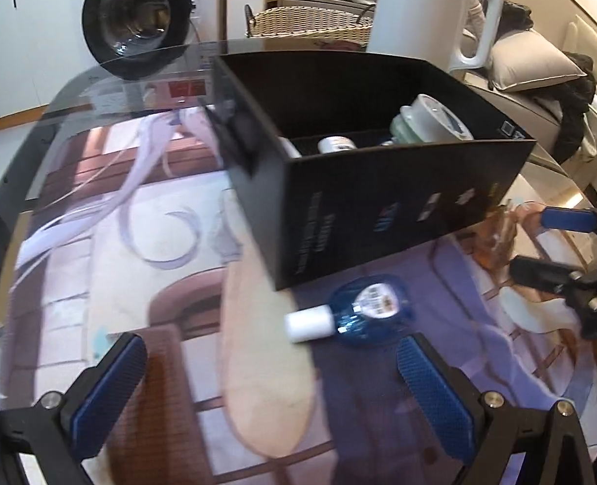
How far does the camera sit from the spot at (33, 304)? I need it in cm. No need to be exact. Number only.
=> 11
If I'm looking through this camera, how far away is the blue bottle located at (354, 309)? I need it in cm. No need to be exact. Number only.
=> 12
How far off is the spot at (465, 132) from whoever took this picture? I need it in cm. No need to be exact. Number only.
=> 18
